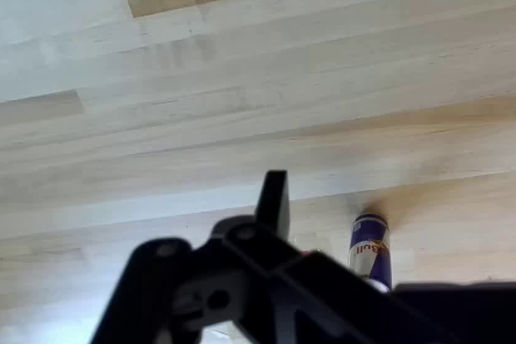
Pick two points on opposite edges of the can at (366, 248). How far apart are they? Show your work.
Physical size ~ 5.2 cm
Edges: (349, 250), (390, 247)
Size in the image = sqrt((390 - 349)**2 + (250 - 247)**2) = 41 px
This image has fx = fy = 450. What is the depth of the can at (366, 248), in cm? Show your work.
Distance from the camera = focal length * physical size / size in the image = 450 * 5.2 / 41 = 57.1 cm
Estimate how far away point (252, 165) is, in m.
0.60
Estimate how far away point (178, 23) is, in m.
0.55
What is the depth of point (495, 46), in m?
0.51
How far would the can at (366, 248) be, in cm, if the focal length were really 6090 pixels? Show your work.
Distance from the camera = focal length * physical size / size in the image = 6090 * 5.2 / 41 = 772.4 cm
